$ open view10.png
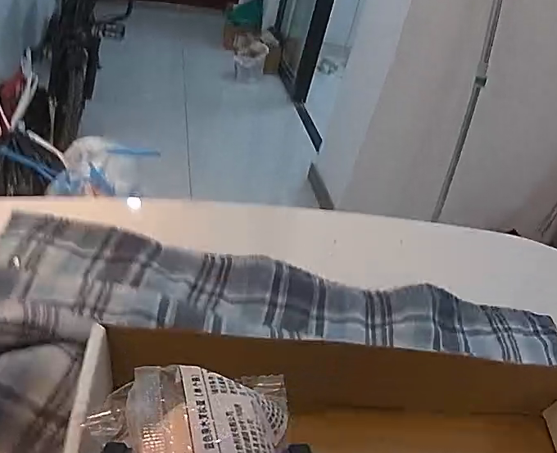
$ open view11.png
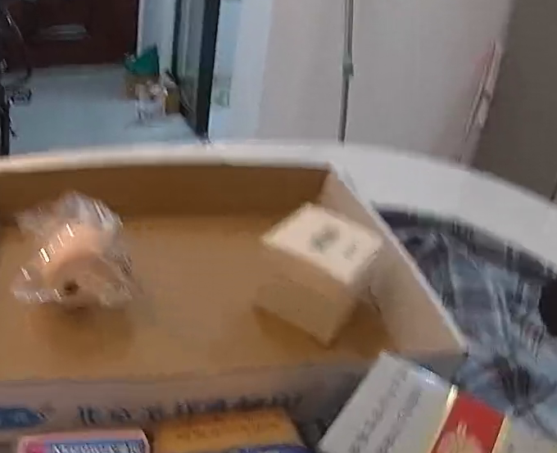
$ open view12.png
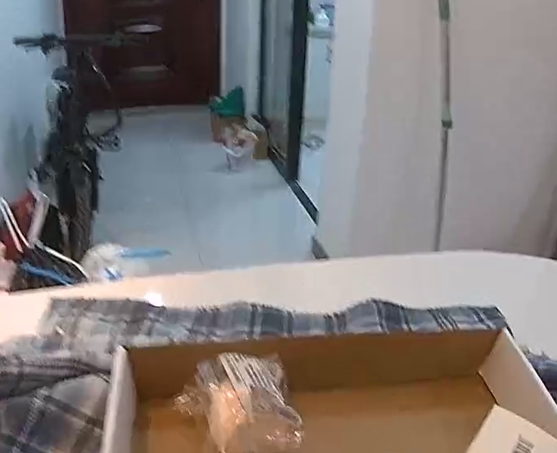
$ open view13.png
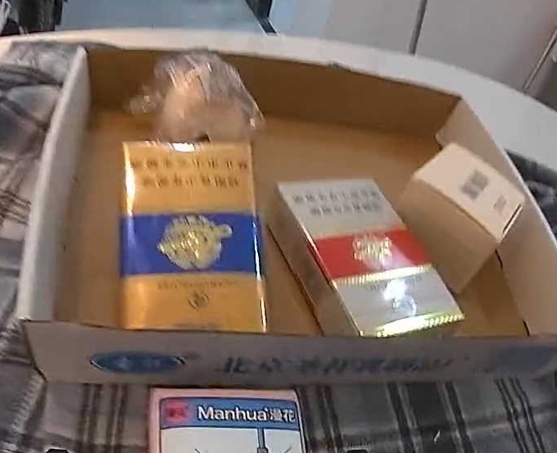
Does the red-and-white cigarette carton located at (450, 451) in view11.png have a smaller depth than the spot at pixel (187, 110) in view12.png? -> yes
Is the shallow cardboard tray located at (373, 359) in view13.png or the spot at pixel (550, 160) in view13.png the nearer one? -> the shallow cardboard tray located at (373, 359) in view13.png
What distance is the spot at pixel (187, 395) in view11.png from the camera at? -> approx. 0.18 m
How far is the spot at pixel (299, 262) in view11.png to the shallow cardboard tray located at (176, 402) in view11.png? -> approx. 0.10 m
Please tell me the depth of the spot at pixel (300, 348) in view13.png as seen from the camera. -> approx. 0.16 m
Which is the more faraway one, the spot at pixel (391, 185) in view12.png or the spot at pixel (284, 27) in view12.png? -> the spot at pixel (284, 27) in view12.png
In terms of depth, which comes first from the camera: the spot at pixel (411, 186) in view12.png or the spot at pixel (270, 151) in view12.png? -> the spot at pixel (411, 186) in view12.png
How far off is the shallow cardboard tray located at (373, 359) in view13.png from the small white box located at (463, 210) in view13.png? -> approx. 0.09 m
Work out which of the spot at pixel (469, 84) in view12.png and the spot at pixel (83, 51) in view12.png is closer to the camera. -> the spot at pixel (469, 84) in view12.png
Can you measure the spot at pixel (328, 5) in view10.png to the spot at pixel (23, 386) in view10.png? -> approx. 2.36 m
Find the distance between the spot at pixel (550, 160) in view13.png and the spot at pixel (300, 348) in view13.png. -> approx. 0.38 m
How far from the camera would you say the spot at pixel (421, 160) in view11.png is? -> approx. 0.59 m
